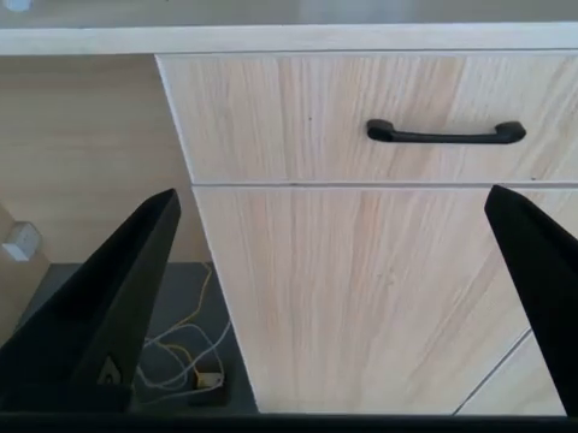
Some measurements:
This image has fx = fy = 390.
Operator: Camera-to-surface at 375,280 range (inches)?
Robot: Around 19.8 inches
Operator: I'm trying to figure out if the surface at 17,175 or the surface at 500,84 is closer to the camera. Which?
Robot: The surface at 500,84
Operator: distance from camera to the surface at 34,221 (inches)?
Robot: Around 51.3 inches
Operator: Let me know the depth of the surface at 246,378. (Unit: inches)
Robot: Around 47.9 inches
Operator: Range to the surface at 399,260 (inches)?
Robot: Around 18.4 inches
